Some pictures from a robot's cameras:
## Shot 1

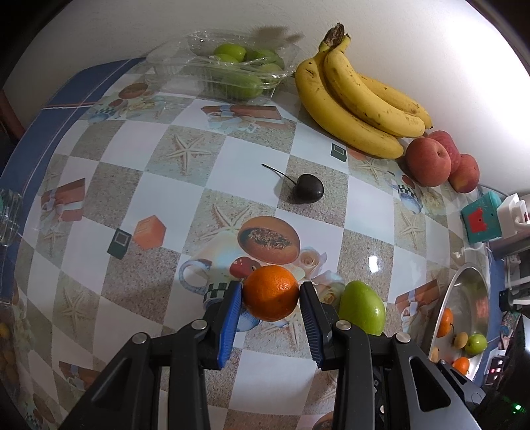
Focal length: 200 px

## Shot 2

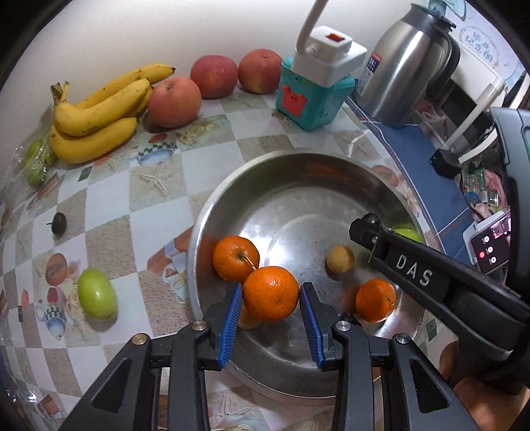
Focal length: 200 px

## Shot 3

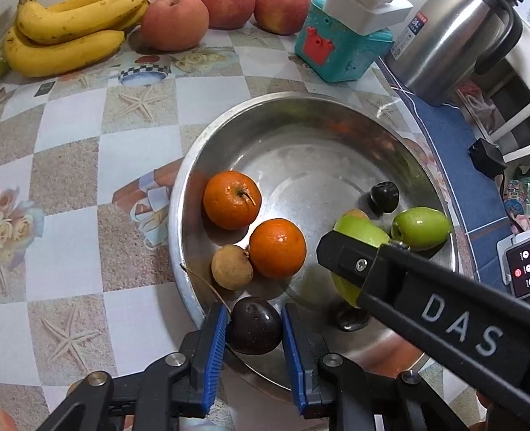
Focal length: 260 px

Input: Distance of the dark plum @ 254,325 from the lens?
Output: approximately 10.2 cm
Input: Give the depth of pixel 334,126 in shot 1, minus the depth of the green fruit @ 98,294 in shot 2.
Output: 7.9 cm
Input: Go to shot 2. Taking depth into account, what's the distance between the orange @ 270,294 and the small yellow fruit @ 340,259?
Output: approximately 8.0 cm
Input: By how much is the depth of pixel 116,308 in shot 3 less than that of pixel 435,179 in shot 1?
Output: 6.2 cm
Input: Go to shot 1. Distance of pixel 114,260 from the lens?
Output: approximately 13.6 cm
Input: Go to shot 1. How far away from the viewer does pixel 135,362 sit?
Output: approximately 4.9 cm
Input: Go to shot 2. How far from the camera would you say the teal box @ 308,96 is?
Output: approximately 19.5 cm
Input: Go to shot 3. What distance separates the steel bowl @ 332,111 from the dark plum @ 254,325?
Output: approximately 18.2 cm
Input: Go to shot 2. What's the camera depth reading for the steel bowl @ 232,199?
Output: approximately 16.7 cm
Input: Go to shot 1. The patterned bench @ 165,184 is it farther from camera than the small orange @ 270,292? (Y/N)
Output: Y
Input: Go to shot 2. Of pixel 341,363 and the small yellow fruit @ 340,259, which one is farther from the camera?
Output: the small yellow fruit @ 340,259
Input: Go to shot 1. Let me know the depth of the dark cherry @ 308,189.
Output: approximately 16.5 cm
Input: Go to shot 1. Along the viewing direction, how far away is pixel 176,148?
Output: approximately 17.1 cm
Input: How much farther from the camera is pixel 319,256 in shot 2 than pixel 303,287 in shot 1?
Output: 7.2 cm
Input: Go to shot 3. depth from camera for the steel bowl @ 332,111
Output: approximately 20.7 cm
